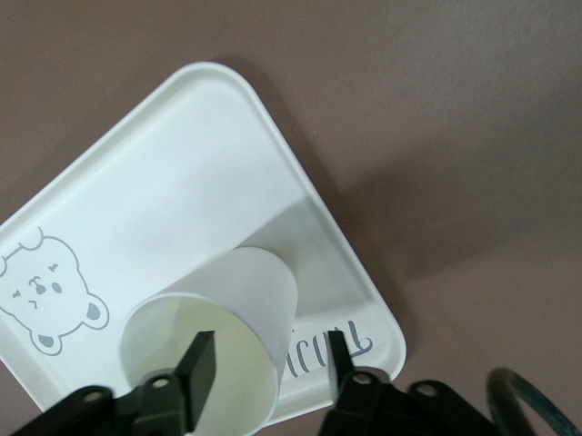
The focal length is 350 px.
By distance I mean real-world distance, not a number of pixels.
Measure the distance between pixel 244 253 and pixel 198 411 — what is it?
0.09 meters

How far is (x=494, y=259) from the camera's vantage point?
191mm

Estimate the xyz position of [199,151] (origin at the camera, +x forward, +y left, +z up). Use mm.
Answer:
(210, 56, 41)

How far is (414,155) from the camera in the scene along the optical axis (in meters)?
0.19

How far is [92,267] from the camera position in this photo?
0.26 meters

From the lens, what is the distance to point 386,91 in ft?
0.59

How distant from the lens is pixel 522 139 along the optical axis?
172 millimetres

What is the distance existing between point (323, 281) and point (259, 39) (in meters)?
0.14

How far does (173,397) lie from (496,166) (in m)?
0.18

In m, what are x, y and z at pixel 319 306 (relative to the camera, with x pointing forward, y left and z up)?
(0.221, -0.017, -0.055)

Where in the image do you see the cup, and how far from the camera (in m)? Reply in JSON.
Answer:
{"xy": [259, 286], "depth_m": 0.167}

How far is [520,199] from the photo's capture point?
180mm

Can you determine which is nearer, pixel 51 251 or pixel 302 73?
pixel 302 73

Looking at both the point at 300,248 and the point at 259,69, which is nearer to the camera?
the point at 259,69

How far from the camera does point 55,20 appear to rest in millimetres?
212

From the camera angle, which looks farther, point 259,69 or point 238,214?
point 238,214

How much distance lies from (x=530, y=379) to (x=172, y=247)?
235mm

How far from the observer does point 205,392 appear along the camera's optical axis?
0.480 ft
